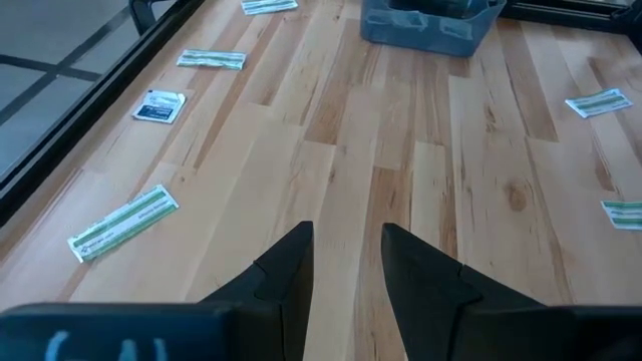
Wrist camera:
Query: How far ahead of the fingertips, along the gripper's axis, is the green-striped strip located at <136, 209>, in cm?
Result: Around 18.7cm to go.
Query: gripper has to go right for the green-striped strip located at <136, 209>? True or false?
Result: false
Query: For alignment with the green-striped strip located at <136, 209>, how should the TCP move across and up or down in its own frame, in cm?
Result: The gripper should go 19.0cm left and 7.3cm down.
